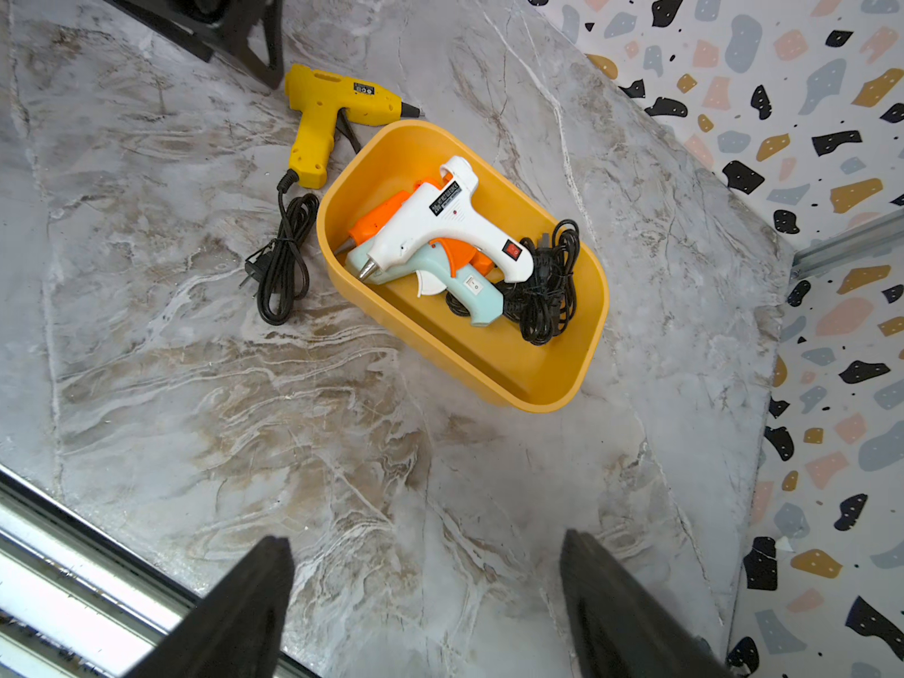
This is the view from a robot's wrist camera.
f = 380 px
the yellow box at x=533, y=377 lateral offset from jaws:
right: 97 mm
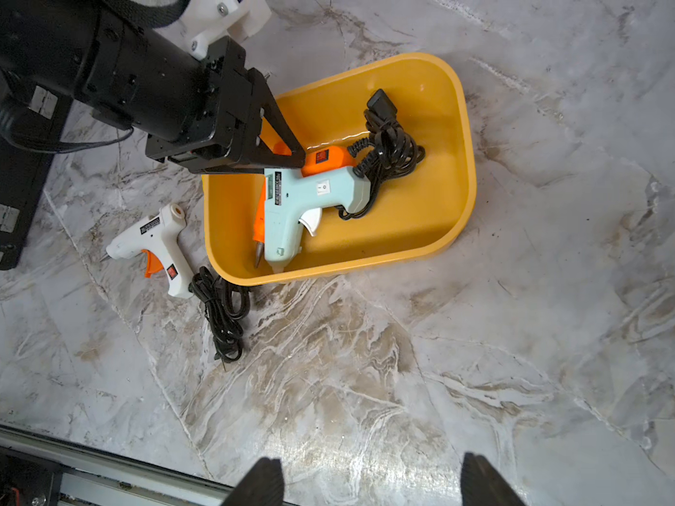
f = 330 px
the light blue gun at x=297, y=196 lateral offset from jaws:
left: 71 mm
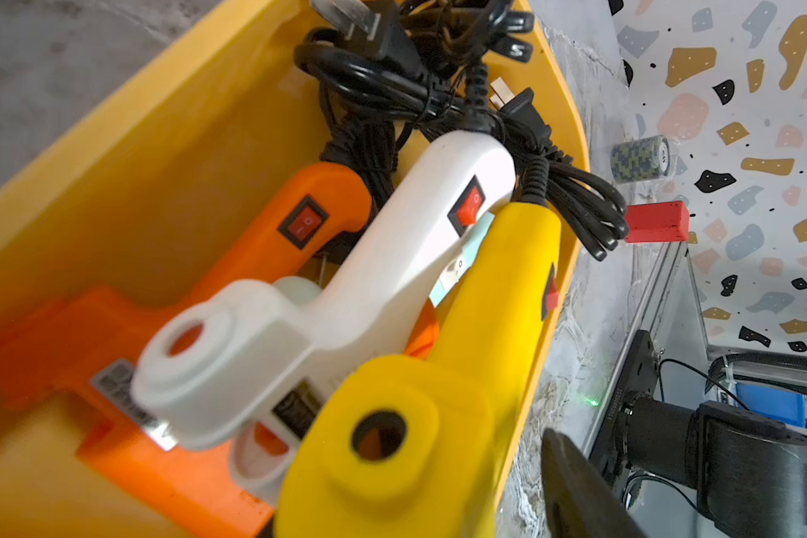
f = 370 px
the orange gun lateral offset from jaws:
left: 95 mm
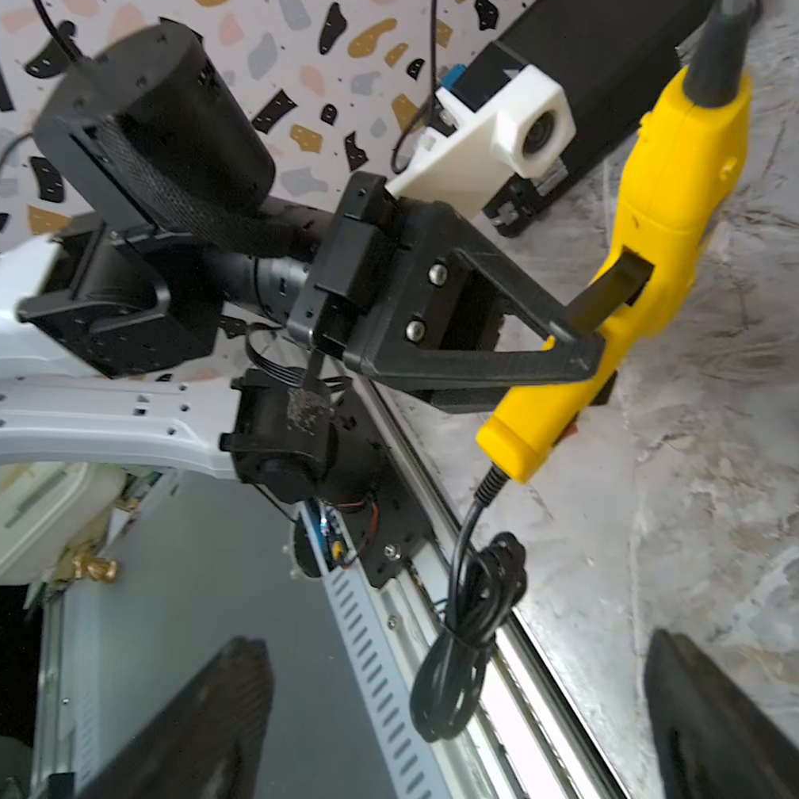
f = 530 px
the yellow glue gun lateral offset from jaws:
right: 59 mm
